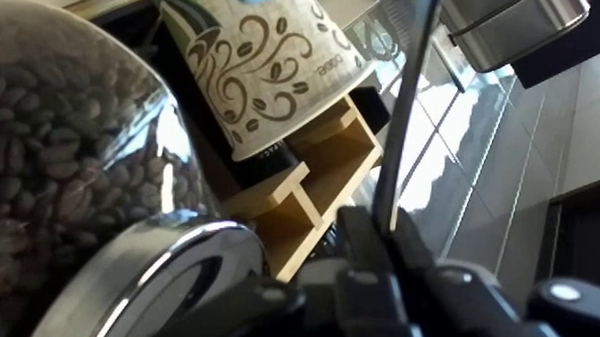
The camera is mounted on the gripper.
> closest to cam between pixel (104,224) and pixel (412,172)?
pixel (104,224)
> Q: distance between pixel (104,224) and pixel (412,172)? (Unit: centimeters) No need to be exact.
73
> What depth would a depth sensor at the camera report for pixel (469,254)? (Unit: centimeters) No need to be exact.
91
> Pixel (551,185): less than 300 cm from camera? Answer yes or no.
yes
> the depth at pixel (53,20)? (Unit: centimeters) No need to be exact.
21
